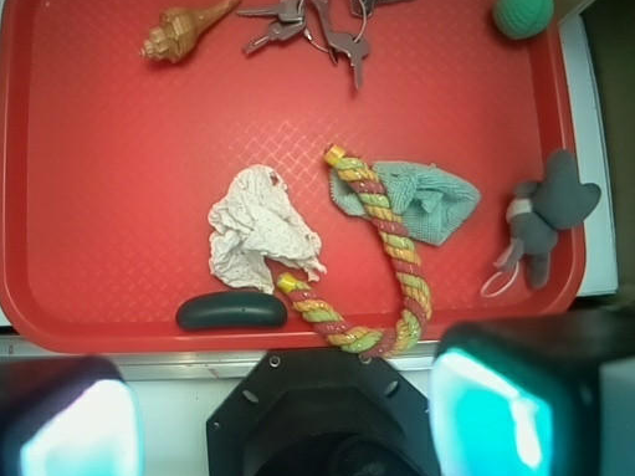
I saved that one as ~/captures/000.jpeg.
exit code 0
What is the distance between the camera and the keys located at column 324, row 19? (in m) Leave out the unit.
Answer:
0.293
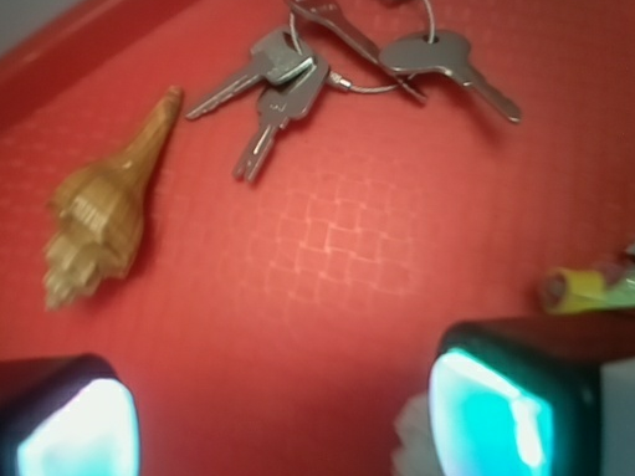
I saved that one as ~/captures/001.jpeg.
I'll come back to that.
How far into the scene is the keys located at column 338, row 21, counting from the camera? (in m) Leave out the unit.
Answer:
0.143
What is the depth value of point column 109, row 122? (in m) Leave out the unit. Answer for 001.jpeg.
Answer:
0.148
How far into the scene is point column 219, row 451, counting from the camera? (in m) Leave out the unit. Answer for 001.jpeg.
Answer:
0.124
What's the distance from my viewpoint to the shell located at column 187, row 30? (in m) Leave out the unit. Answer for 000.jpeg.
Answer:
0.264
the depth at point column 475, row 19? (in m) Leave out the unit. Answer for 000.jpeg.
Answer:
0.311
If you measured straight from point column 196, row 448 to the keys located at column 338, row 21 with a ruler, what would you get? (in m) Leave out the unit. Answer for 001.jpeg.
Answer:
0.150
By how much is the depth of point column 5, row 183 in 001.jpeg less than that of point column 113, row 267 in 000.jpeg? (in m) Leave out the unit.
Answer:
0.126
